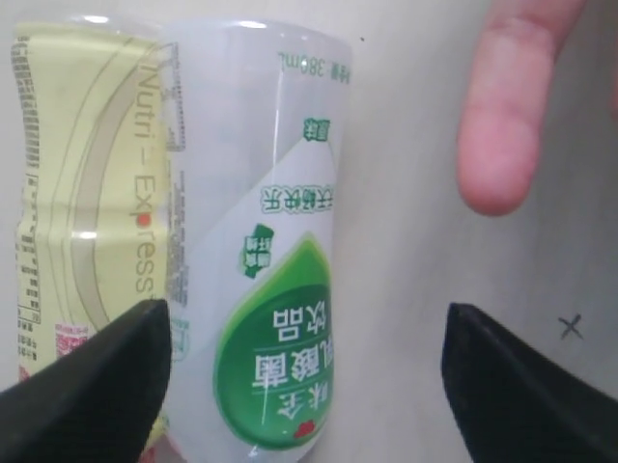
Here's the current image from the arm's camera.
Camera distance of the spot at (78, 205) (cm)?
16.6 centimeters
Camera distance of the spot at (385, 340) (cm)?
18.7 centimeters
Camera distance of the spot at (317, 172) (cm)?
14.7 centimeters
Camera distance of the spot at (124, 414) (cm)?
9.3 centimeters
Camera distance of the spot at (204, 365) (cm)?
14.5 centimeters
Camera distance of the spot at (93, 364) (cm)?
8.4 centimeters
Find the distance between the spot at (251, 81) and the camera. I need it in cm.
13.3 centimeters
